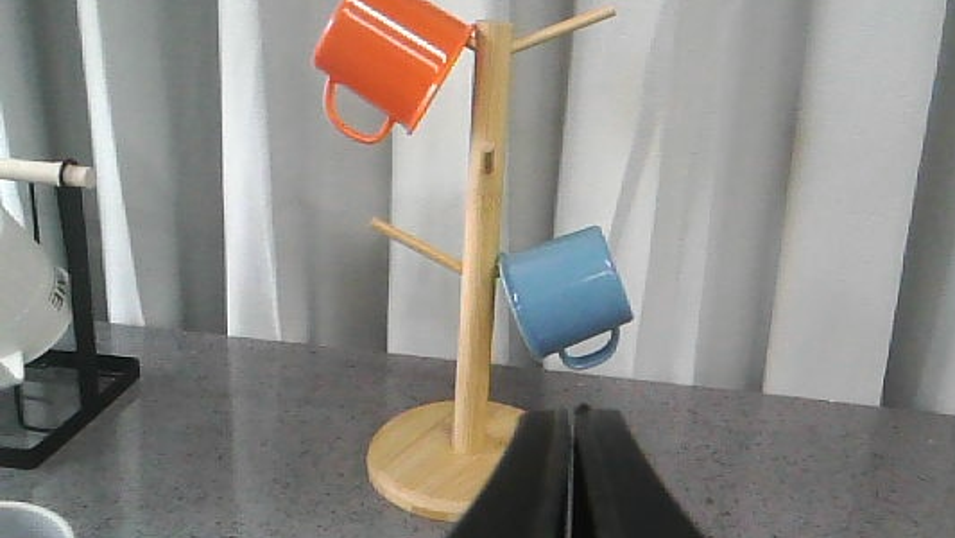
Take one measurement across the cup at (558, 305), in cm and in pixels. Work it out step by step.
Actual size ~ 6.7 cm
Opposite edges: (516, 320), (621, 285)
Apparent size = sqrt((621 - 516)**2 + (320 - 285)**2) = 111 px
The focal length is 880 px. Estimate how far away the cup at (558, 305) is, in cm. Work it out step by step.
Depth = focal length * actual size / apparent size = 880 * 6.7 / 111 = 53.1 cm
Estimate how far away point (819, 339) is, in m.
0.708
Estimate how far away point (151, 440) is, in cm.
59.1
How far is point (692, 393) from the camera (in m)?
0.716
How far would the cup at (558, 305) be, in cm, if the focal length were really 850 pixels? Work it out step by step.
Depth = focal length * actual size / apparent size = 850 * 6.7 / 111 = 51.3 cm
